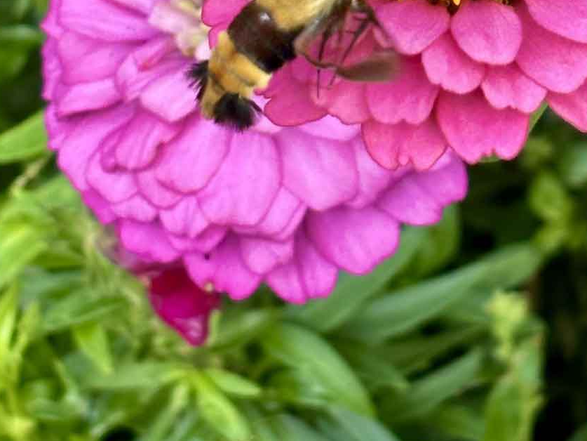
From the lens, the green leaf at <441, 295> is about 354 mm away.
